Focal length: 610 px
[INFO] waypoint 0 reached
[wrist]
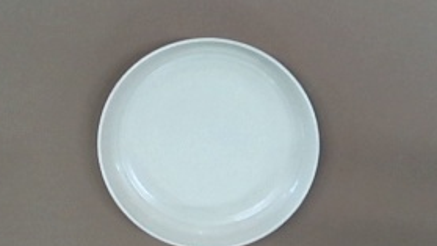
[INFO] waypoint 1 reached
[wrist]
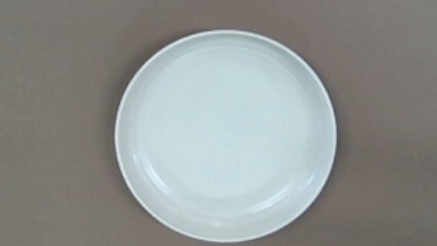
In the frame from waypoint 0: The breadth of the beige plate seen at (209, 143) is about 0.20 m.
